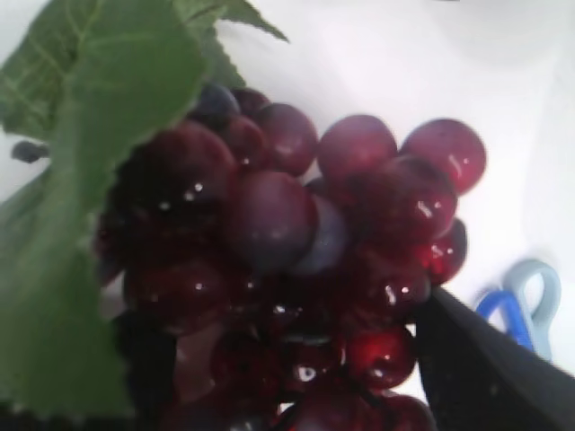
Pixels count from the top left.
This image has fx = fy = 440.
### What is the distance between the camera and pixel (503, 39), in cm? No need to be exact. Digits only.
18

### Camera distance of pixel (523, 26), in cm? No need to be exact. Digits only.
18

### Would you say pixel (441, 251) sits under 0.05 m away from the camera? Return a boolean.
false

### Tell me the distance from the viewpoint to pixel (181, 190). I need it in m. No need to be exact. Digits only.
0.09

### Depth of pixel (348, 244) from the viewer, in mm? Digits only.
102

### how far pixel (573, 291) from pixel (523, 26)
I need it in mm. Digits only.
135

